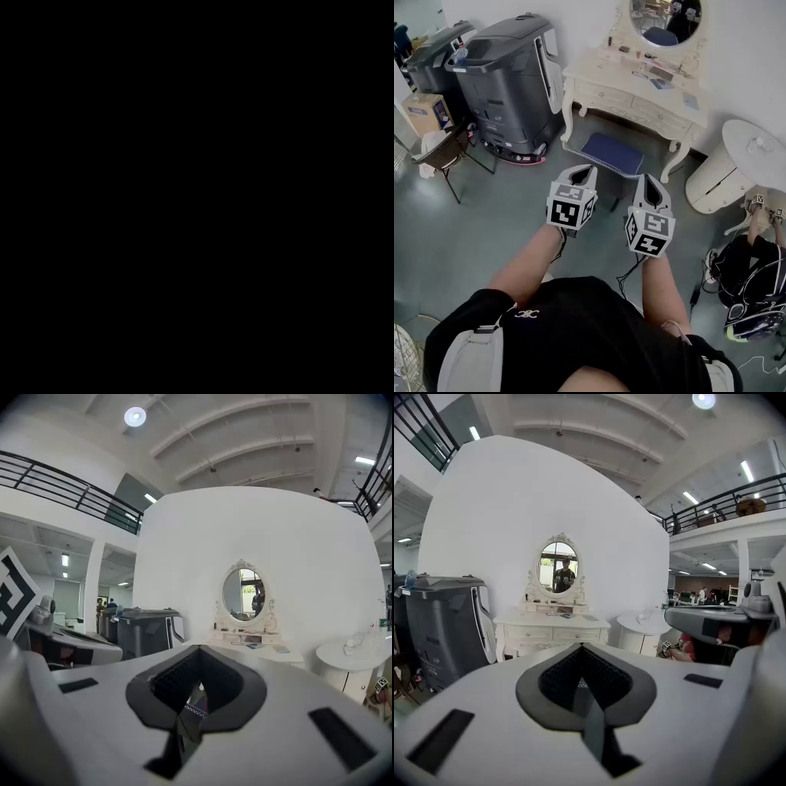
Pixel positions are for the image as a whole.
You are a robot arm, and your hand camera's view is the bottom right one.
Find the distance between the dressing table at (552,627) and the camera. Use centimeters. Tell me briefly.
The distance between the lens and the dressing table at (552,627) is 85.3cm.
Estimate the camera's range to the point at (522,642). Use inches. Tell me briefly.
The camera sees the point at (522,642) at a depth of 30.8in.
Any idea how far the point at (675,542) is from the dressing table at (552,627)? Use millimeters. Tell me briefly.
Going straight from the point at (675,542) to the dressing table at (552,627) covers 4785mm.
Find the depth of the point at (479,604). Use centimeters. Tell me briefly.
The point at (479,604) appears at a camera distance of 70.9cm.
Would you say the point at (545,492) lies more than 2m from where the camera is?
No.
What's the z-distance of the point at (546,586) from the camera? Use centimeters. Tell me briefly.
From the viewpoint of this photo, the point at (546,586) is 118.2cm away.
